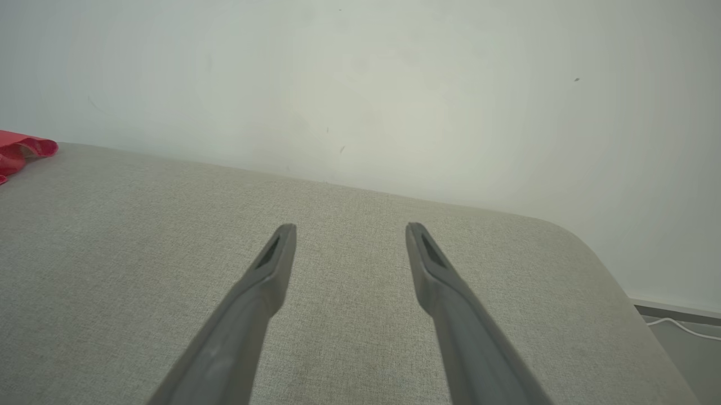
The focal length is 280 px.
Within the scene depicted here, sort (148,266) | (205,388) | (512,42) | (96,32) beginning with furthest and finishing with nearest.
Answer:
(96,32) → (512,42) → (148,266) → (205,388)

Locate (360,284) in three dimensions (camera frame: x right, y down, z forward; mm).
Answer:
(0, 63, 281)

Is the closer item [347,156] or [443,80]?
[443,80]

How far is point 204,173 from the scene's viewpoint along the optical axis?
1.390 feet

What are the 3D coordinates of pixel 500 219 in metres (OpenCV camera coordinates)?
(0.213, -0.007, 0.414)

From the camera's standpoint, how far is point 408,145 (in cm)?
52.4

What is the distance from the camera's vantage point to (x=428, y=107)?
0.480m

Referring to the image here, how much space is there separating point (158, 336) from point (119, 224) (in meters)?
0.165

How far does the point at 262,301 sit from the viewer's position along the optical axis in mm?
81

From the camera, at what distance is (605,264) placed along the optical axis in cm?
62.1

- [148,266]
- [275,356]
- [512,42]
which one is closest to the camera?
[275,356]

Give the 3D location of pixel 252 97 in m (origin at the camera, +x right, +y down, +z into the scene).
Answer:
(-0.203, -0.239, 0.510)

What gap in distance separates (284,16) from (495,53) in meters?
0.340

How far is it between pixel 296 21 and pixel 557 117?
0.466m

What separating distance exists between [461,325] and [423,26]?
1.588 ft

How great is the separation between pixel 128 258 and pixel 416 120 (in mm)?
463

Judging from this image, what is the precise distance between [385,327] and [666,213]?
0.667 metres

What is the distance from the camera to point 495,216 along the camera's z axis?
0.422 m

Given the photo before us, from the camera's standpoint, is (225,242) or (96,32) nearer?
(225,242)

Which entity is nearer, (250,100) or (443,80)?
(443,80)

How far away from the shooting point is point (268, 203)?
37.1cm

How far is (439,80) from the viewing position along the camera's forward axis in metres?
0.453

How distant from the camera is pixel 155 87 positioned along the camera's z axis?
1.713 ft
